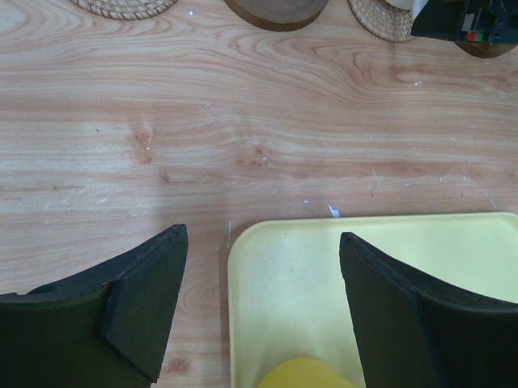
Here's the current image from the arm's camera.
Moving straight along its axis, the tool tip reaches the level of the yellow tray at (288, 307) after 1.4cm.
Measured left/right from the fingertips, the yellow tray sits 2.0cm to the right.
